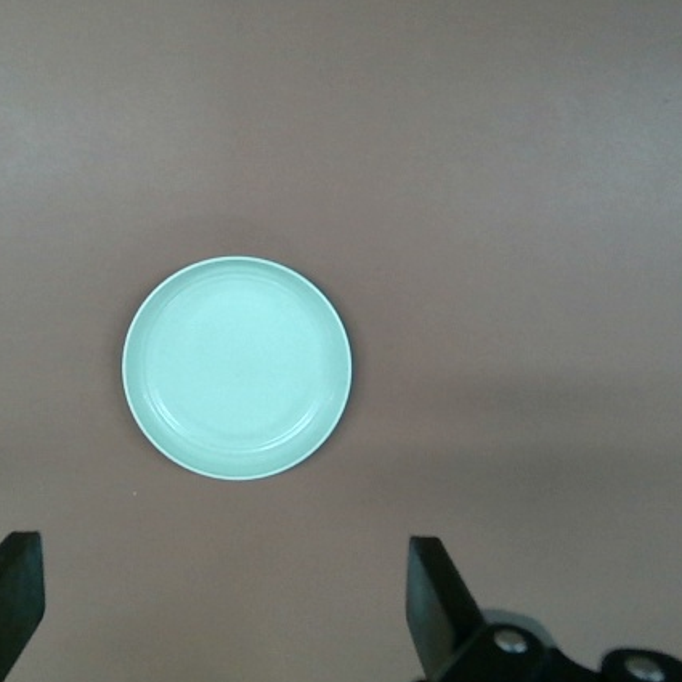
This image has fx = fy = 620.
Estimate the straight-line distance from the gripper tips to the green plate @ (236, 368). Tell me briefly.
0.397 m from the fingertips.
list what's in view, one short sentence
A mint green plate on a brownish table, with black gripper fingers at the bottom edge.
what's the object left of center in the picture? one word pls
Plate
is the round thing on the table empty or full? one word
Empty
